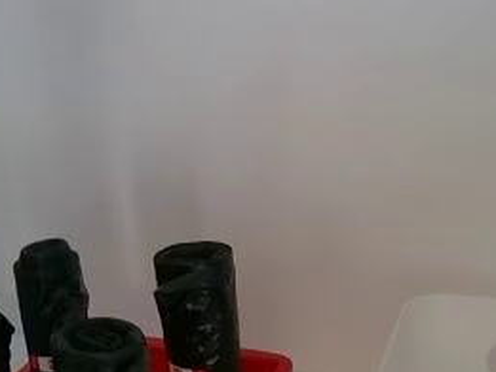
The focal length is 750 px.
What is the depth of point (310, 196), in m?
0.568
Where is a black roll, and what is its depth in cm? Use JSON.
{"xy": [194, 272], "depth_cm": 42.7}
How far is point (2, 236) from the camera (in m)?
0.662
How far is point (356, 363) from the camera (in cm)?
61.3
